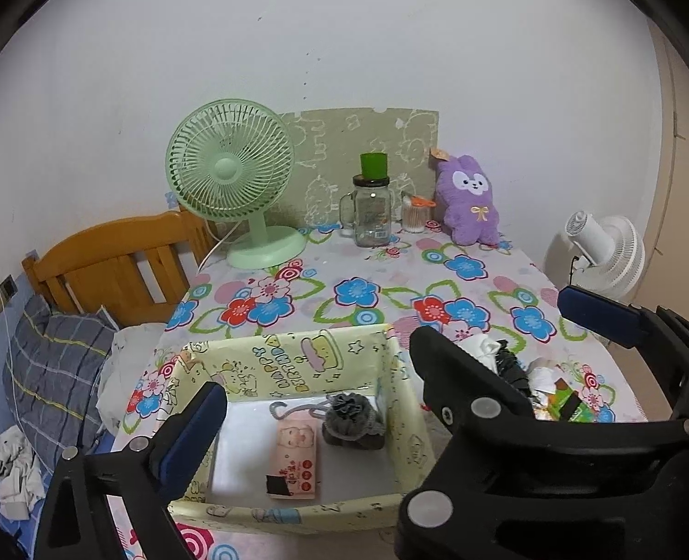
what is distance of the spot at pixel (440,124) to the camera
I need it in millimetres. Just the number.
570
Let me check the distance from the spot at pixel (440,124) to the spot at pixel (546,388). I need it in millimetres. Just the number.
591
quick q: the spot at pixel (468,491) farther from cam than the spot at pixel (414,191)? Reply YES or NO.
NO
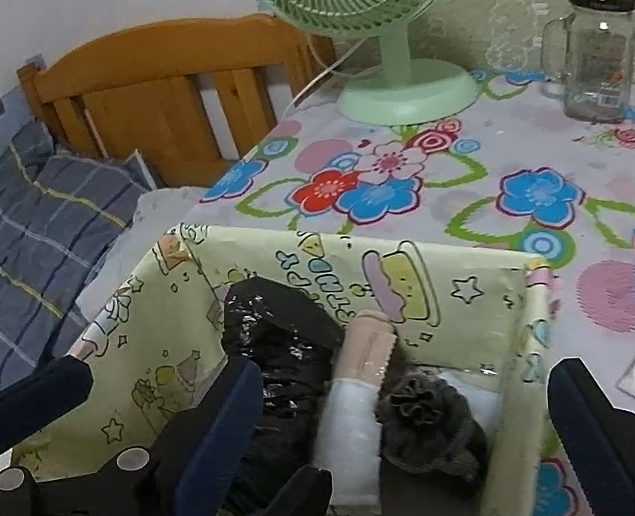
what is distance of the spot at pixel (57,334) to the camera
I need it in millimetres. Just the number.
756
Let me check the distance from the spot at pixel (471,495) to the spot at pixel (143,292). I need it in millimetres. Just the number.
190
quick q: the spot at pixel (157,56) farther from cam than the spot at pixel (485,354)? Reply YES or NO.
YES
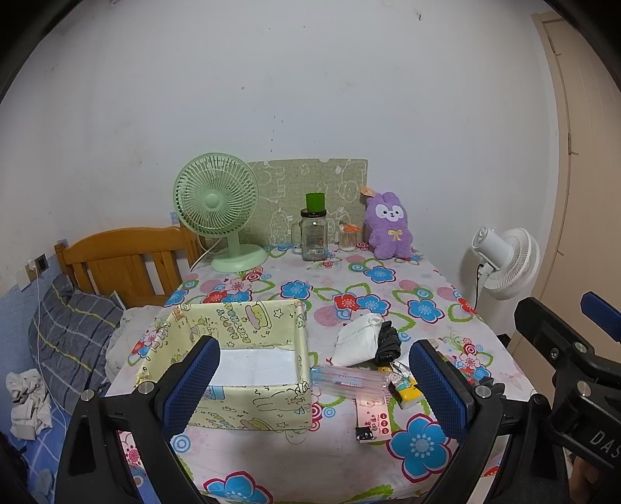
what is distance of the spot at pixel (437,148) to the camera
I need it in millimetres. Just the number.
664
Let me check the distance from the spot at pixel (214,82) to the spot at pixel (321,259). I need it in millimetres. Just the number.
676
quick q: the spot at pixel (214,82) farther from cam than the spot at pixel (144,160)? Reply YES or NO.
NO
